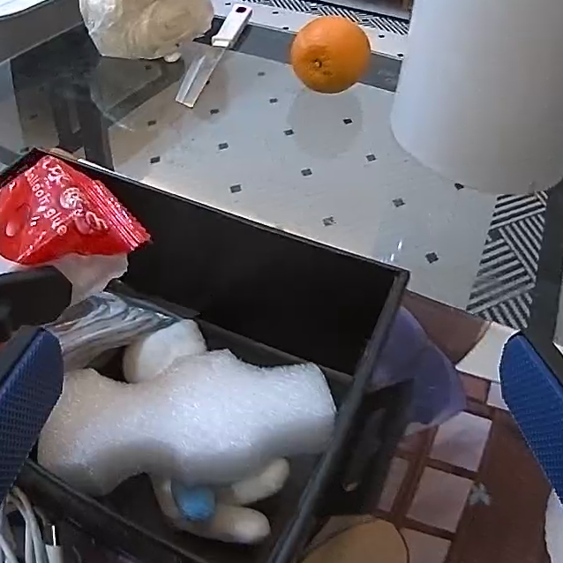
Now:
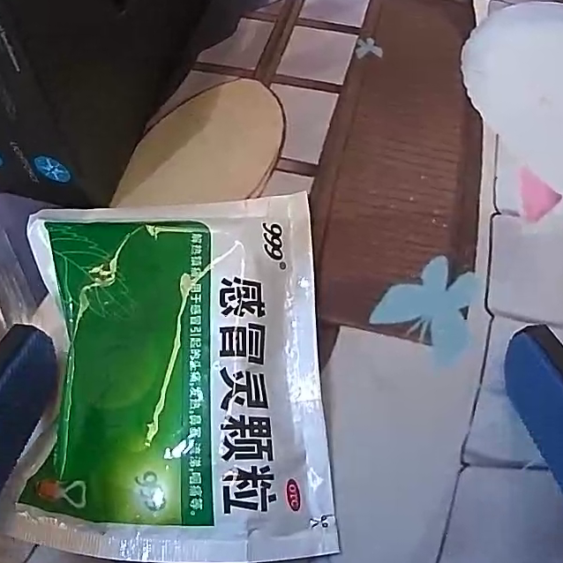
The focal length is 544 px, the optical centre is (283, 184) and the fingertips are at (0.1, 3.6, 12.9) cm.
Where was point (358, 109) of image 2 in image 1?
[462, 555]
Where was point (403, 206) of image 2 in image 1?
out of view
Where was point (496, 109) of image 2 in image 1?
out of view
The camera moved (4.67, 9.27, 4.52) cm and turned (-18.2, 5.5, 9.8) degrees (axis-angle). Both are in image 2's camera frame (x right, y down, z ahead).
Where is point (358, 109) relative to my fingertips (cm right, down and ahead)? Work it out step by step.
Match in image 1: (462, 555)
Lens distortion: too large to triangulate
Estimated depth ~ 15.7 cm
Right of the camera = (x - centre x) * depth / focal length = (358 - 283) * 15.7 / 544 = 2.2 cm
Down from the camera = (y - centre y) * depth / focal length = (109 - 184) * 15.7 / 544 = -2.2 cm
Offset = (right, down, depth) - fingertips = (2.2, -2.2, 15.7) - (0.1, 3.6, 12.9) = (2.1, -5.8, 2.8) cm
Would the fingertips close on that exact spot? no
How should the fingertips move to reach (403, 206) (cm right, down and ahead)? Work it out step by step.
Match in image 1: out of view, so can't triangulate
Estimated depth ~ 13.9 cm
Right of the camera = (x - centre x) * depth / focal length = (403 - 283) * 13.9 / 544 = 3.1 cm
Down from the camera = (y - centre y) * depth / focal length = (206 - 184) * 13.9 / 544 = 0.6 cm
Offset = (right, down, depth) - fingertips = (3.1, 0.6, 13.9) - (0.1, 3.6, 12.9) = (3.0, -3.0, 1.0) cm
Would the fingertips close on that exact spot? no
